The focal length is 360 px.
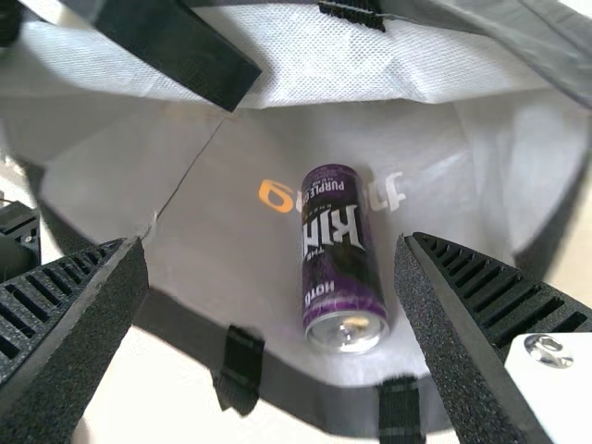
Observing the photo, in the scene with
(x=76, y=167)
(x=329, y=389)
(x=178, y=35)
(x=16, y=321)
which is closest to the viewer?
(x=16, y=321)

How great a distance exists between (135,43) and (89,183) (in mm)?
93

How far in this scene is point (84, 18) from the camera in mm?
117

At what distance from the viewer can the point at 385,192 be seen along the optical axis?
13.47 inches

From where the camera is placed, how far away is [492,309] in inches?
3.02

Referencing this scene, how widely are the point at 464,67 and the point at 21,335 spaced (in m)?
0.15

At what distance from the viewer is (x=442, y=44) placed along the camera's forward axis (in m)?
0.13

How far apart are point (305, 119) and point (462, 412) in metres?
0.39

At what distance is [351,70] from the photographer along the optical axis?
14.9 cm

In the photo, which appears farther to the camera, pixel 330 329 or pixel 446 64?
pixel 330 329

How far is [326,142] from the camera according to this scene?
1.322ft

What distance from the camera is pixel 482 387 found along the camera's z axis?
0.06 m

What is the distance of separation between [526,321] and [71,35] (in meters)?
0.18

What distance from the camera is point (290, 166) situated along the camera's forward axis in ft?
1.26

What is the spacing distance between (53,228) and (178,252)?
0.07m

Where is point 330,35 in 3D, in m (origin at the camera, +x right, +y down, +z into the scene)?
(0.013, -0.074, 0.143)

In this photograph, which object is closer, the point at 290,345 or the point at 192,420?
the point at 290,345

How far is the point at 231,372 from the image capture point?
19.4cm

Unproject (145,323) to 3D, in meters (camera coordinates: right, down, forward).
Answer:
(-0.072, 0.049, 0.173)

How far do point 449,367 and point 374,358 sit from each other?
0.586 ft

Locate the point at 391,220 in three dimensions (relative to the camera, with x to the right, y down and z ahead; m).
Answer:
(0.084, -0.001, 0.321)

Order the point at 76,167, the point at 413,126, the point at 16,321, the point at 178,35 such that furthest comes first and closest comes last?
the point at 413,126 > the point at 76,167 > the point at 178,35 > the point at 16,321
